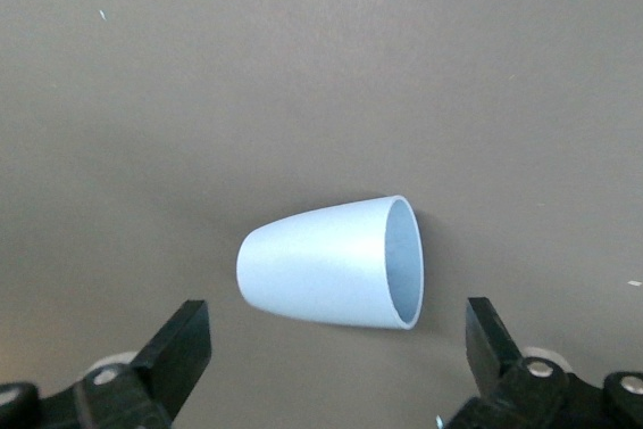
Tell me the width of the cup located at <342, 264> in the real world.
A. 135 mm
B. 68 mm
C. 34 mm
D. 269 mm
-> B
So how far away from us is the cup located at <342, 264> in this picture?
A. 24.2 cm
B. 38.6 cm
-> A
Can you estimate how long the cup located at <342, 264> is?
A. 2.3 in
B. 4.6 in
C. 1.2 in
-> B
